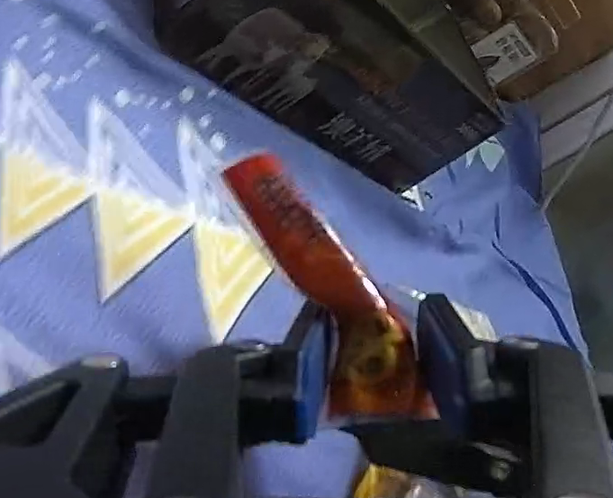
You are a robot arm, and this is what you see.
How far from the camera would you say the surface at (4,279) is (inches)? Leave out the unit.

6.2

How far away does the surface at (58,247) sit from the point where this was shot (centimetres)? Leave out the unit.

17.9

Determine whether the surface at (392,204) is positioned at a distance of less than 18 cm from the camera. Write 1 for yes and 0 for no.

0

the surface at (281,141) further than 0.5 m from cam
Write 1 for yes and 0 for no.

0

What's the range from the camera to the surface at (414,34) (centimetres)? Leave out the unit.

29.8

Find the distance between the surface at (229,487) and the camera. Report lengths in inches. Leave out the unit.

2.8

